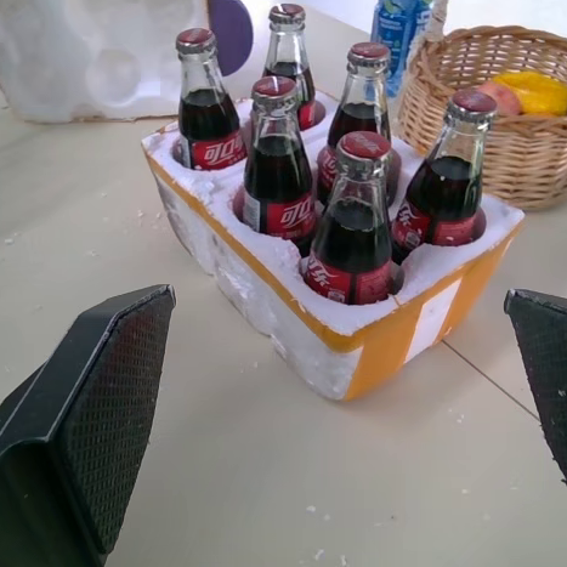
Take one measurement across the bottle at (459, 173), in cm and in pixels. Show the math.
Physical size ≈ 9.2 cm
Opposite edges: (431, 243), (491, 98)
Size in pixels = √((491 - 431)² + (243 - 98)²) = 157 px
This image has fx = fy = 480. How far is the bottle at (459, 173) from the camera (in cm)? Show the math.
Depth = focal length · physical size / size in pixels = 480 · 9.2 / 157 = 28.1 cm
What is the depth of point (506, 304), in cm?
10.2
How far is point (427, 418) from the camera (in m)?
0.335
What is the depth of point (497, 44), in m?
0.533
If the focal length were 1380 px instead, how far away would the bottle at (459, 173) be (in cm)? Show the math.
Depth = focal length · physical size / size in pixels = 1380 · 9.2 / 157 = 80.9 cm
